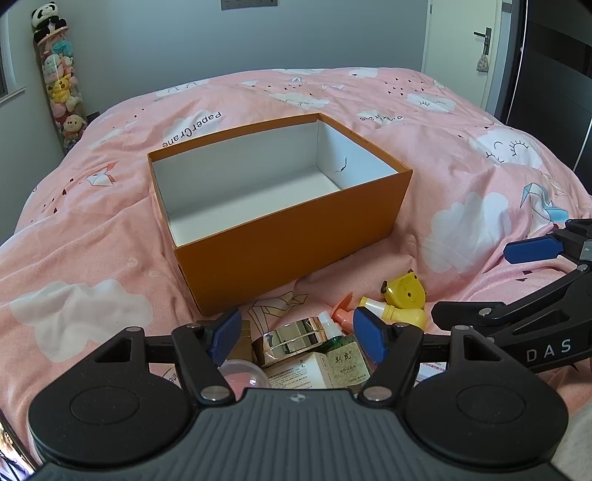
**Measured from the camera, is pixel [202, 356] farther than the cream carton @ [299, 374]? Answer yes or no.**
no

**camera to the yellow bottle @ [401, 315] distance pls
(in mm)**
about 286mm

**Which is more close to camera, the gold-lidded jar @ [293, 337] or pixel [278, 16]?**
the gold-lidded jar @ [293, 337]

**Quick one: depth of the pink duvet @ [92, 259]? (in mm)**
about 259mm

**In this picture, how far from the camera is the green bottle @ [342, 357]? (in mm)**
about 254mm

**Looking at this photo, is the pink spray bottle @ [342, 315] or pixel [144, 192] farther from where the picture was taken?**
pixel [144, 192]

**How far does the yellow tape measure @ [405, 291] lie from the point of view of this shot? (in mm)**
about 316mm

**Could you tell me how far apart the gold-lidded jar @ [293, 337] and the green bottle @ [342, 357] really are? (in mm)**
about 53mm

